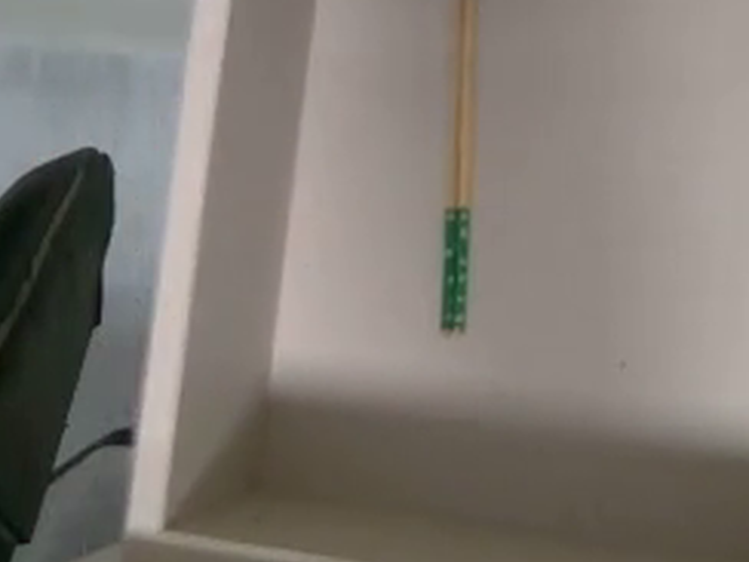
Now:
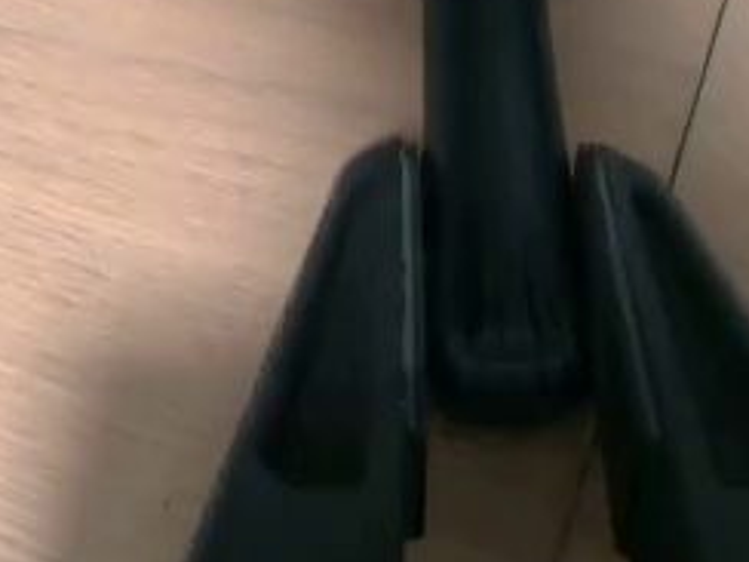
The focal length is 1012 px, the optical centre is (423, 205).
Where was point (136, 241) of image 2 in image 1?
out of view
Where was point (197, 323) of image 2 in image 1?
out of view
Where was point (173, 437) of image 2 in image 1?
out of view
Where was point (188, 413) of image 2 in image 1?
out of view
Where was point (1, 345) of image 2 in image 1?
out of view
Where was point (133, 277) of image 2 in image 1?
out of view
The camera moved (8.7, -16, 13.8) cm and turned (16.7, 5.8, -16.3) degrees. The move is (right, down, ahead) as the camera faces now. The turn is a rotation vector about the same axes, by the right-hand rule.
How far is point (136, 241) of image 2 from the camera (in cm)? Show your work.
Match in image 1: out of view, so can't triangulate
Estimated depth: about 15.1 cm
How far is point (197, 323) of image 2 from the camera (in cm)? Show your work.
Match in image 1: out of view, so can't triangulate
Estimated depth: about 14.6 cm
